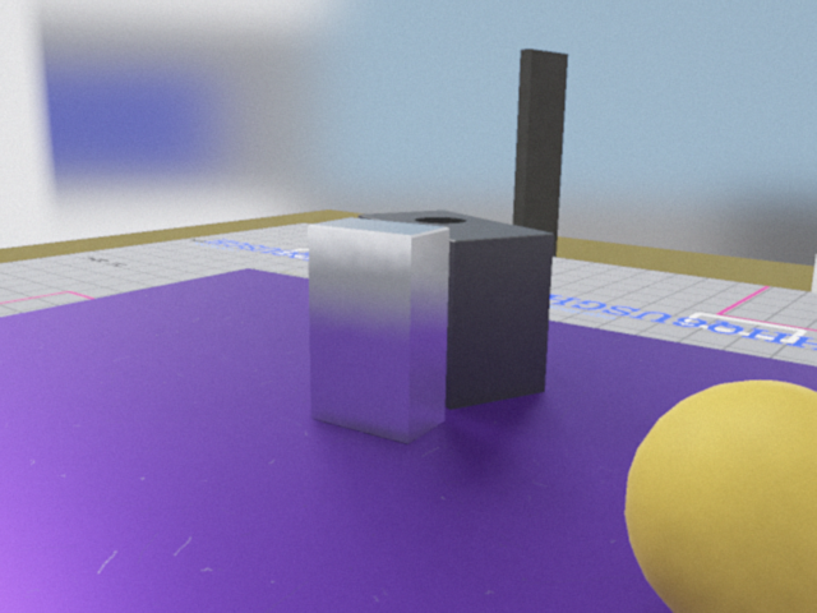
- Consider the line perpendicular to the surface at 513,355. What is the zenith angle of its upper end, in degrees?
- 90 degrees
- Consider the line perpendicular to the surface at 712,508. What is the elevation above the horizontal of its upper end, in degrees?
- 25 degrees
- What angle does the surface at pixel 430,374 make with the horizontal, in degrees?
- 90 degrees
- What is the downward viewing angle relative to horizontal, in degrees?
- 14 degrees
